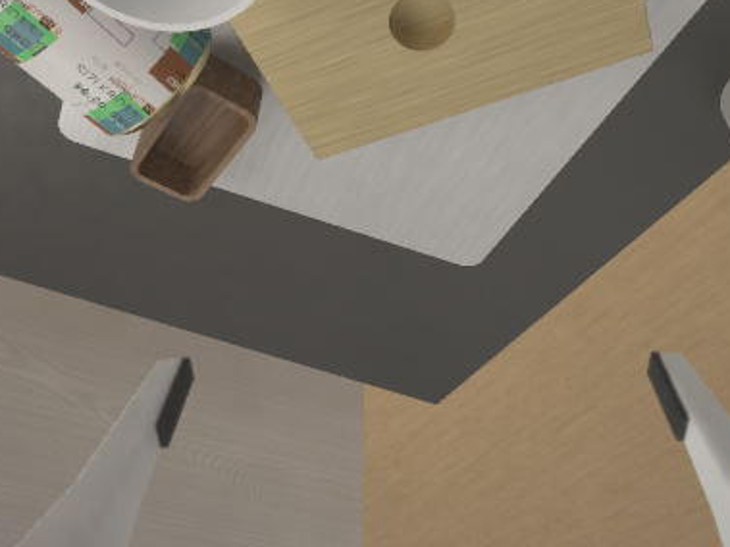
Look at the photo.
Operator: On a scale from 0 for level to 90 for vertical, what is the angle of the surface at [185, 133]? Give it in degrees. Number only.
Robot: 0
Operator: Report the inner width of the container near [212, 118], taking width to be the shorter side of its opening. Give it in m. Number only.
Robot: 0.036
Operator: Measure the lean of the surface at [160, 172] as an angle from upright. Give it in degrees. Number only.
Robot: 1
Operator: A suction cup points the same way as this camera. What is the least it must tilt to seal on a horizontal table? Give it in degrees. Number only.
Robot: 50
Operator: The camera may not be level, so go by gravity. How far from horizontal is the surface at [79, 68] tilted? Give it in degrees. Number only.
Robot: 3
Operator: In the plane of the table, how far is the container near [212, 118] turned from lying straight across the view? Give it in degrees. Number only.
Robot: 54
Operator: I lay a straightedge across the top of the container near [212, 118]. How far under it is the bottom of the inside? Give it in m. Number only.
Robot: 0.026
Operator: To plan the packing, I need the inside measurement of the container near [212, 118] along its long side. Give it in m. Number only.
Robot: 0.073
